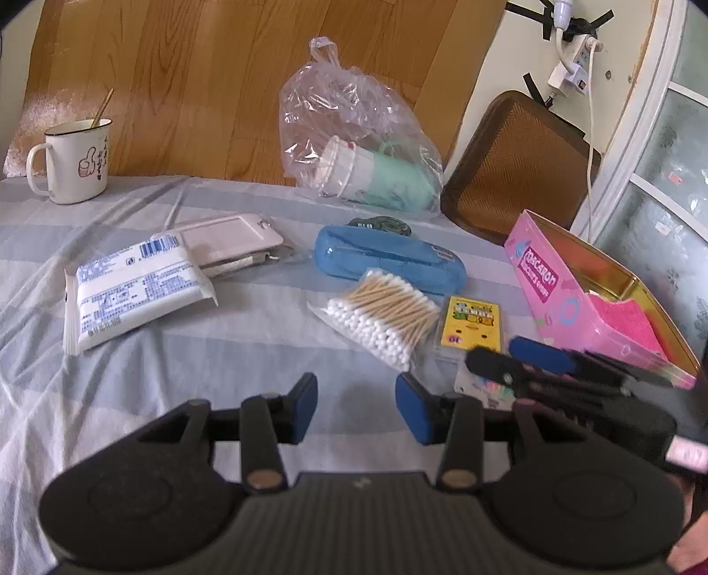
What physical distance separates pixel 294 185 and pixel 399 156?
0.15 meters

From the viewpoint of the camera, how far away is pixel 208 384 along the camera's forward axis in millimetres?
162

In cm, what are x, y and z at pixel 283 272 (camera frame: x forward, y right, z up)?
(25.8, -6.2, 2.5)

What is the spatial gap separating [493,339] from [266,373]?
0.16 meters

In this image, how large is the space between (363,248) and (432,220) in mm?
242

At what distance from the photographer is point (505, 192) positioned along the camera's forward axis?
552mm

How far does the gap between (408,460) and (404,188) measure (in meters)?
0.35

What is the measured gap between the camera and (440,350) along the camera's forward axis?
241mm

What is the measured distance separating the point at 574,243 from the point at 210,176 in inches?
22.75

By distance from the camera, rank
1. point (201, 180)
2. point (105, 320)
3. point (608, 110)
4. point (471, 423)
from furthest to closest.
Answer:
point (608, 110) → point (201, 180) → point (105, 320) → point (471, 423)

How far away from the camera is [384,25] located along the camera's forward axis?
1.107 feet

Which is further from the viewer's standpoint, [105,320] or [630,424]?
[105,320]

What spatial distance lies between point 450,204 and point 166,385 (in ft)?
1.74

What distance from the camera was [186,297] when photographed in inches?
7.03

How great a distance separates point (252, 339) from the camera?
19.6cm

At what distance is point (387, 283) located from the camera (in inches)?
9.60

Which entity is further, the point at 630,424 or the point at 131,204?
the point at 131,204

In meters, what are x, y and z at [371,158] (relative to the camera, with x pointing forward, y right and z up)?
(0.397, 0.013, 0.188)

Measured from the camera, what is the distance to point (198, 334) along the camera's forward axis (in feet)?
0.61

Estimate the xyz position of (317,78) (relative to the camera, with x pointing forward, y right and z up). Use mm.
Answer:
(333, -55, 276)

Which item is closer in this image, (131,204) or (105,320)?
(105,320)

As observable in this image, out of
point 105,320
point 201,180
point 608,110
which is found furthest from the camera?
point 608,110

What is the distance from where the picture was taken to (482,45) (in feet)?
1.23
